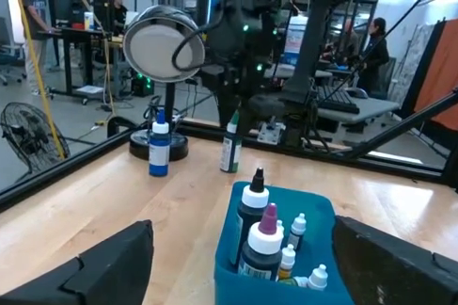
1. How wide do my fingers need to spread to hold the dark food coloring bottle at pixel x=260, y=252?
Something like 3.0 centimetres.
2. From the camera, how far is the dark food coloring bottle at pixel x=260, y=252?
Around 27.6 centimetres.
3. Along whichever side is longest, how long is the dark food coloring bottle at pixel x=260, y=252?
Around 6.8 centimetres long.
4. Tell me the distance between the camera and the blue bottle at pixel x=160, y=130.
The depth is 53.0 centimetres.
